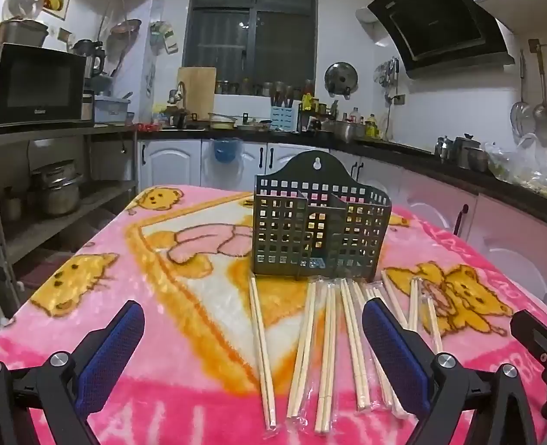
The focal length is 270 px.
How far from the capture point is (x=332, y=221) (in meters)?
0.331

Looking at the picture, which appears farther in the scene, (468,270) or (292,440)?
(468,270)

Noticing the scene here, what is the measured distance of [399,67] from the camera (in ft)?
5.441

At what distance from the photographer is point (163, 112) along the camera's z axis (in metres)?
1.768

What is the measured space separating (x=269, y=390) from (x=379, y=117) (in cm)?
224.3

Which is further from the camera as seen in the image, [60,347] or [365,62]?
[365,62]

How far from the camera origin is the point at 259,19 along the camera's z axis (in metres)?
1.912

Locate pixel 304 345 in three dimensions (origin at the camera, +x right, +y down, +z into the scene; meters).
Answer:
(0.030, 0.112, 0.226)

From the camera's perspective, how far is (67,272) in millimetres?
279

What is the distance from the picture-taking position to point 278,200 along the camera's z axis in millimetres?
314

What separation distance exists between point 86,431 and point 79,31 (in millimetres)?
1915

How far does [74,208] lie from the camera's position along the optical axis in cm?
89.1

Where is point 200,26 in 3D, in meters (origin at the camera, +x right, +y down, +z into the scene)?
(-0.613, -1.802, 1.900)

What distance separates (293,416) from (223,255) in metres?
0.268

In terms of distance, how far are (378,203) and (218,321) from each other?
257 mm

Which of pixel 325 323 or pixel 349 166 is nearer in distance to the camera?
pixel 325 323

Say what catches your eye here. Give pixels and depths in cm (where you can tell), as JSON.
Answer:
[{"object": "pink blanket", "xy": [180, 390], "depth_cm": 16.4}, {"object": "dark green perforated utensil holder", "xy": [318, 226], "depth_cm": 36.0}, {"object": "microwave", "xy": [36, 85]}]

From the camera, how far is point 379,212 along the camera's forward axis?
327 millimetres
